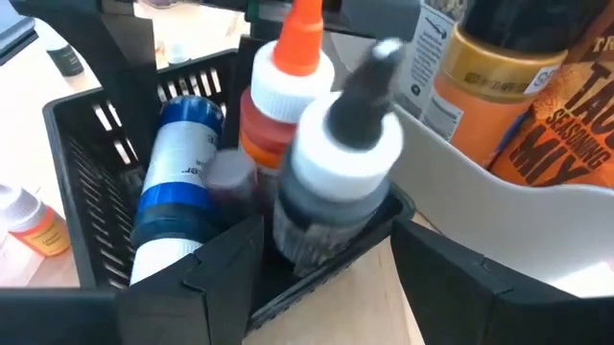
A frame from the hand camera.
Q1. Which direction should a lid resting on the seasoning packet @ <566, 105> be shifted in the image to cover the blue food-colour bottle @ <177, 181> instead, left or right?
A1. Left

Q2. With left and right reversed by mistake, which of the seasoning packet @ <566, 105> or the blue food-colour bottle @ <177, 181> would be picked as 'the one on the right'?
A2. The blue food-colour bottle

Q3. A graduated filter darkens the photo progressively toward its top edge. Which of the seasoning packet @ <566, 105> or the blue food-colour bottle @ <177, 181> gets darkened more?
A3. The seasoning packet

